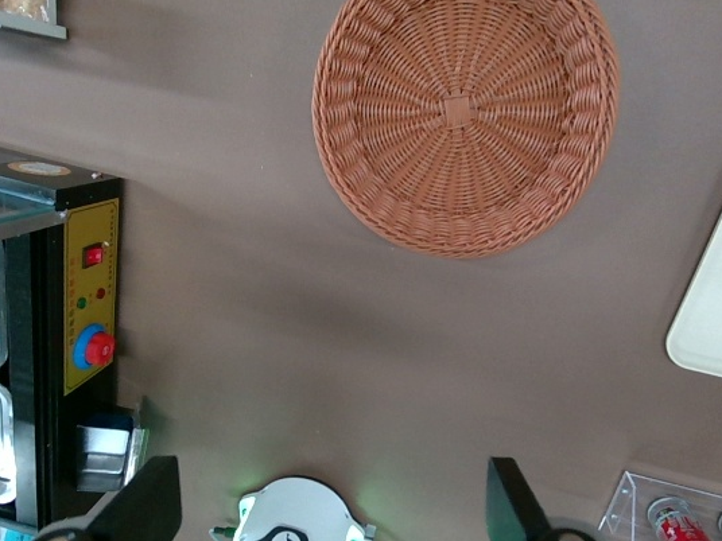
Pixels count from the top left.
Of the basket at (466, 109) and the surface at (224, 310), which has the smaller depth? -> basket at (466, 109)
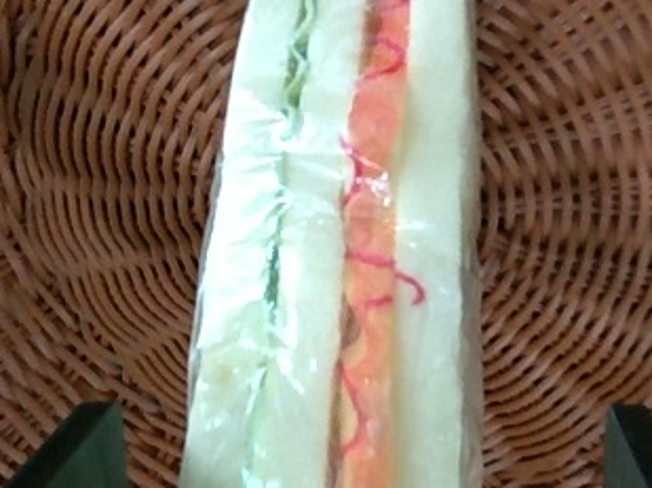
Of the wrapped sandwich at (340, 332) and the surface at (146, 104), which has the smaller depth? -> wrapped sandwich at (340, 332)
